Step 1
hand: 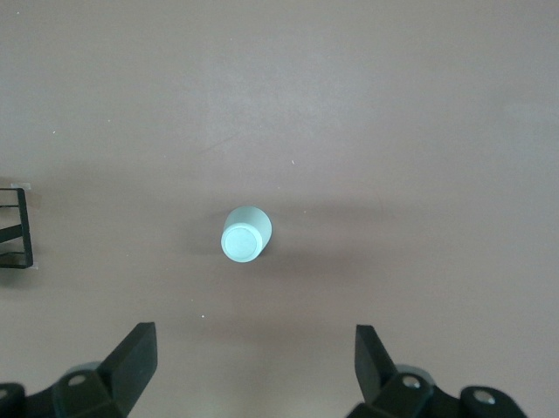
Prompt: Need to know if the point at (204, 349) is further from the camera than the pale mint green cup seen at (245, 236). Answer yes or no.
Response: yes

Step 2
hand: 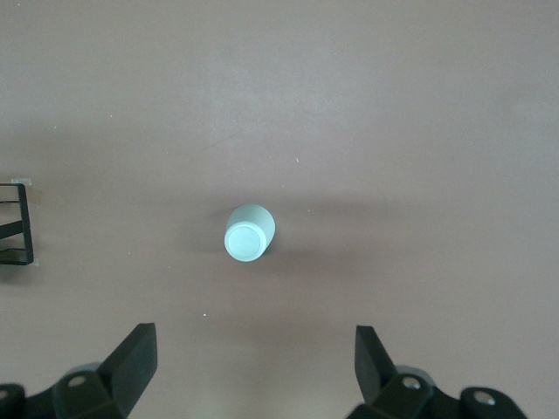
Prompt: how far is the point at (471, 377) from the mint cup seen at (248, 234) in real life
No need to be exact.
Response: ~47 centimeters

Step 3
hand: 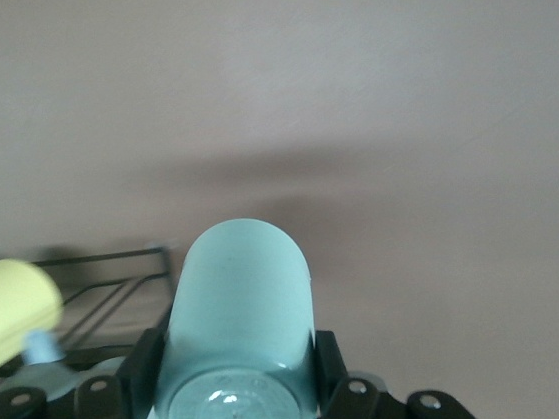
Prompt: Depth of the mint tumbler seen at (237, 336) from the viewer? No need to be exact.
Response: ~13 centimeters

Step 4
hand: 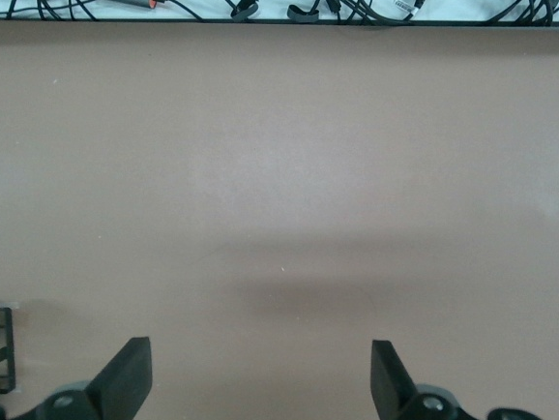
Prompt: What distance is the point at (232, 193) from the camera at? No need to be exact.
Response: ~57 centimeters

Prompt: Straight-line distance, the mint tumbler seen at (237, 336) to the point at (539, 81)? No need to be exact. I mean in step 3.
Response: ~36 centimeters

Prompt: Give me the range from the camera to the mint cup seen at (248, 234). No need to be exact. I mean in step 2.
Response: ~45 centimeters

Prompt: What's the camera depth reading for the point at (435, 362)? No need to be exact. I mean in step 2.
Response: ~58 centimeters

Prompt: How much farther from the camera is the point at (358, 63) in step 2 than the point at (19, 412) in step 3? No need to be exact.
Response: 39 centimeters

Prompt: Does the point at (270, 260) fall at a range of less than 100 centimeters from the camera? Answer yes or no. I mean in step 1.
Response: yes

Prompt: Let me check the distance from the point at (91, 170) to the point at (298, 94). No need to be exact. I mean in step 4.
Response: ~34 centimeters

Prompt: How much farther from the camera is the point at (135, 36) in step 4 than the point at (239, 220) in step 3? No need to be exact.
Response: 37 centimeters

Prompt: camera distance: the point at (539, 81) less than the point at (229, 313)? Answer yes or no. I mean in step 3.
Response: no

